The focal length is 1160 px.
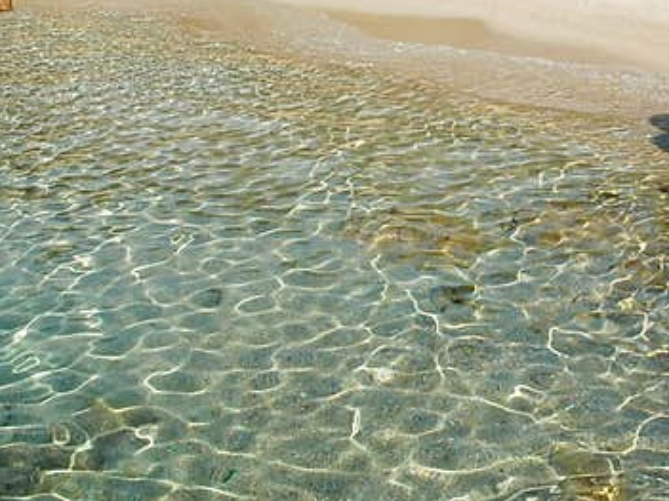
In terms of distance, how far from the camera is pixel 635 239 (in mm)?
9903

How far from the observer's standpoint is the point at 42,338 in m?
8.57

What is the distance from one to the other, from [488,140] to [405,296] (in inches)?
166

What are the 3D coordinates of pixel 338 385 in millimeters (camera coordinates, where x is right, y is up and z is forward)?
(35, -892, 7737)

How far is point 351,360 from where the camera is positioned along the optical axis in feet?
26.4

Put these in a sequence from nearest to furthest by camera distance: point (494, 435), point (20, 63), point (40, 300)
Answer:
1. point (494, 435)
2. point (40, 300)
3. point (20, 63)

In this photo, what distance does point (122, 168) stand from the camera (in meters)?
12.4

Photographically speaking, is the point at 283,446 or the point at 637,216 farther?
the point at 637,216

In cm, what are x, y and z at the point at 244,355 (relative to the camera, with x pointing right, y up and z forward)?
(-60, -72, 817)

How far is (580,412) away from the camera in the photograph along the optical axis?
7.26m

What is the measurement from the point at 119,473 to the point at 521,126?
7.59 metres

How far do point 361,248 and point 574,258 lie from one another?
5.92ft

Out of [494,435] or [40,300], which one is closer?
[494,435]

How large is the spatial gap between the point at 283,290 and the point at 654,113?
6.33 metres

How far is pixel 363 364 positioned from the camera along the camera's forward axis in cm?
798

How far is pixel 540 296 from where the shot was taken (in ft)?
29.1

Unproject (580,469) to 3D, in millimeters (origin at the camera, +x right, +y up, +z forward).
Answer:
(1427, -1272, 6650)

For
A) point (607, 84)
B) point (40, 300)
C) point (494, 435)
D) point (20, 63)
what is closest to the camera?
point (494, 435)

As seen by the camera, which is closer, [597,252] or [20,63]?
[597,252]

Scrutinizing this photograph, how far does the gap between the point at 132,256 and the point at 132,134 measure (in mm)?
3982

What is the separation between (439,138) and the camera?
42.4 ft

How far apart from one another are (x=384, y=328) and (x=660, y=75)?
8244mm

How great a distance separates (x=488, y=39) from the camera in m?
17.7
